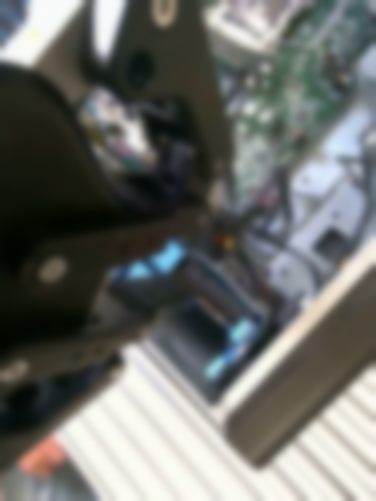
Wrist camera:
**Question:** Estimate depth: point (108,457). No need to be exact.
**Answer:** Close to 412 millimeters.

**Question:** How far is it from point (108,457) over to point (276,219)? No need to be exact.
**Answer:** About 380 millimeters, straight-line.

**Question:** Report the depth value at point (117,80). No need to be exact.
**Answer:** Point (117,80) sits about 60 millimeters away.

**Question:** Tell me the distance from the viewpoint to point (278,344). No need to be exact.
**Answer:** It's 186 millimeters away.

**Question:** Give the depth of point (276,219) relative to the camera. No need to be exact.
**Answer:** Around 339 millimeters.

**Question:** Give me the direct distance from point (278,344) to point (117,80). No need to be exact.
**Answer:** roughly 169 millimeters

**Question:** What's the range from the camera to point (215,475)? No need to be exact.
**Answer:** Depth: 364 millimeters.

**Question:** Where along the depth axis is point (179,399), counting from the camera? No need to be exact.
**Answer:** Maybe 383 millimeters.

